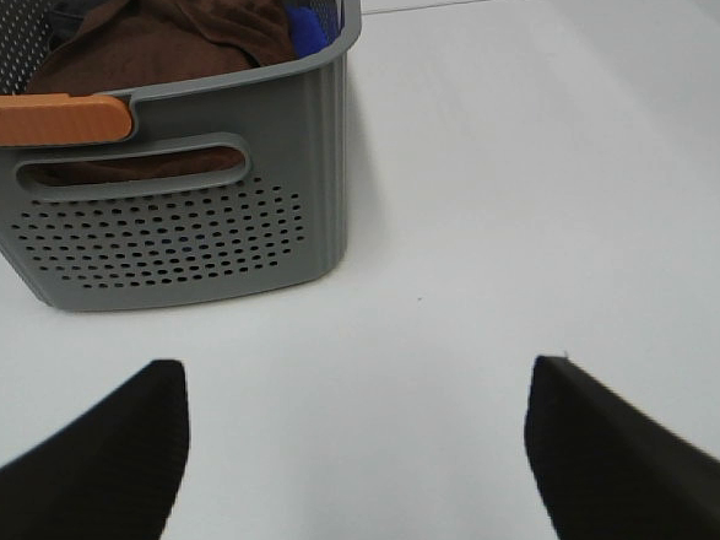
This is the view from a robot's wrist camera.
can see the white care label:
nope
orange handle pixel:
(47, 119)
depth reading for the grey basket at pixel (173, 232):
36.7 centimeters
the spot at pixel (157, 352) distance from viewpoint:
41.4 centimeters
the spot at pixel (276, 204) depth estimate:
36.6 centimeters
